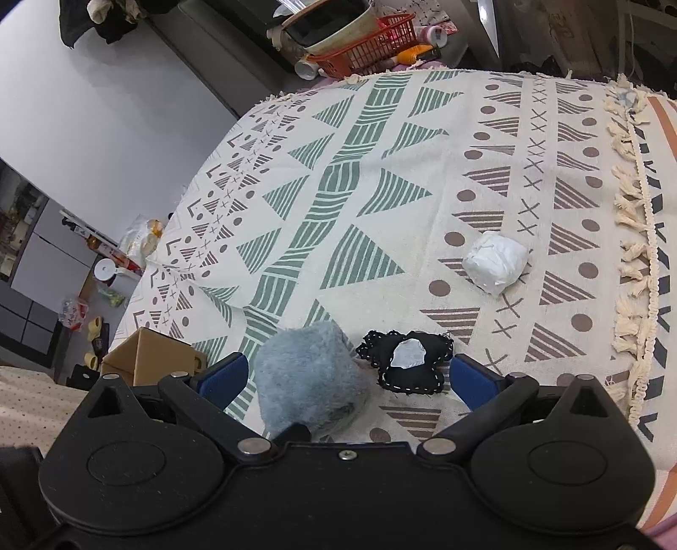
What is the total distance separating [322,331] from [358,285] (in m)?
0.084

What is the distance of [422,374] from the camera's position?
19.5 cm

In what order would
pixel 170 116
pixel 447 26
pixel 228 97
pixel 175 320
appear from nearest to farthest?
pixel 175 320
pixel 447 26
pixel 170 116
pixel 228 97

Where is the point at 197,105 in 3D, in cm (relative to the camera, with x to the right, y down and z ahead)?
(-76.0, -87.5, 129.6)

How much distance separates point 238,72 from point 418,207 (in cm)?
134.6

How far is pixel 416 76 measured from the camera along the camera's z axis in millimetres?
387

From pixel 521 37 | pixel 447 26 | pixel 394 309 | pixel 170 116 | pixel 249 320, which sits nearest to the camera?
pixel 394 309

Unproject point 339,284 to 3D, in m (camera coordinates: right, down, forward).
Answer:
(-0.007, 0.006, 0.283)

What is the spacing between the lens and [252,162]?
19.04 inches

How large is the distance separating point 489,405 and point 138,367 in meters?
0.313

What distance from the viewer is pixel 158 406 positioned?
0.074 meters

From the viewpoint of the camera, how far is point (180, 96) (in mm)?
1201

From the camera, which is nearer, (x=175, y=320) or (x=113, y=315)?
(x=175, y=320)

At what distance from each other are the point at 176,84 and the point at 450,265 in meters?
1.597

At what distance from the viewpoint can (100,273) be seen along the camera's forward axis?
1171 mm

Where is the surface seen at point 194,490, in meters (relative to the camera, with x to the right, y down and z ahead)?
(-0.026, 0.036, 0.040)

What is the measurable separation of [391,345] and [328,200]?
19.9 cm

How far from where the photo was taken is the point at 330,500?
4.3 centimetres

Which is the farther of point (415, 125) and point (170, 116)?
point (170, 116)

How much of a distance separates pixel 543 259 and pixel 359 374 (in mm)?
168

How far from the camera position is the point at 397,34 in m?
0.429

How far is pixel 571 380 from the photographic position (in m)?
0.168

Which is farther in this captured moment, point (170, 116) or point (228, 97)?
point (228, 97)
